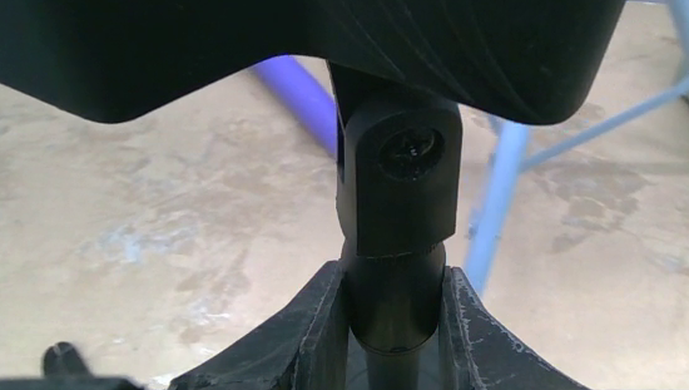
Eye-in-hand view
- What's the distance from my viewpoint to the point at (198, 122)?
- It's roughly 479 millimetres from the lens.
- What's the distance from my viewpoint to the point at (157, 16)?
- It's roughly 69 millimetres from the lens.
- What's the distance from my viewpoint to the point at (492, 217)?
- It's roughly 248 millimetres from the lens.
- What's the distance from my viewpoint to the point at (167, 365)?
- It's roughly 354 millimetres from the lens.
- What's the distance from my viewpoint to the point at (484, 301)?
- It's roughly 368 millimetres from the lens.
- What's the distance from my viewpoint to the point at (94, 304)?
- It's roughly 385 millimetres from the lens.
